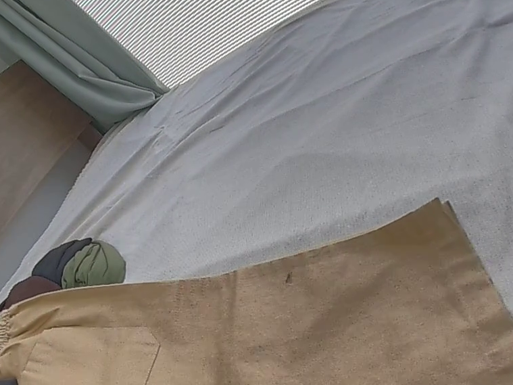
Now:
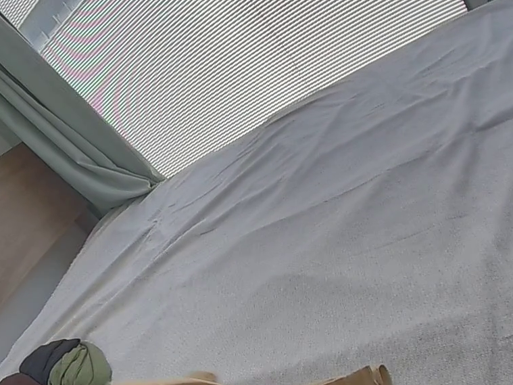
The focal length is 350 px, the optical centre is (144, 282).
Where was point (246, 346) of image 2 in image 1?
[261, 220]
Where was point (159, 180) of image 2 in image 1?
[165, 92]
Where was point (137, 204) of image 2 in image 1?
[142, 115]
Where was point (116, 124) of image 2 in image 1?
[118, 35]
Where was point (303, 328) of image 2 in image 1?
[319, 198]
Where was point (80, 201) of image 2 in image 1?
[83, 117]
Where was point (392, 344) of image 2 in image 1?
[408, 205]
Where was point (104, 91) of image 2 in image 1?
[104, 2]
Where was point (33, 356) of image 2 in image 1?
[45, 259]
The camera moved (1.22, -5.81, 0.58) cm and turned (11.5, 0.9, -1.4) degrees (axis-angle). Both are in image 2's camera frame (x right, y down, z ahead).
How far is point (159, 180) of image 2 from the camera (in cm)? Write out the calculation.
In image 1: (165, 92)
Lens distortion: too large to triangulate
Depth: about 132.8 cm
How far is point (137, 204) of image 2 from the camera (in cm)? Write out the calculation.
In image 1: (142, 115)
Lens distortion: too large to triangulate
Depth: about 126.2 cm
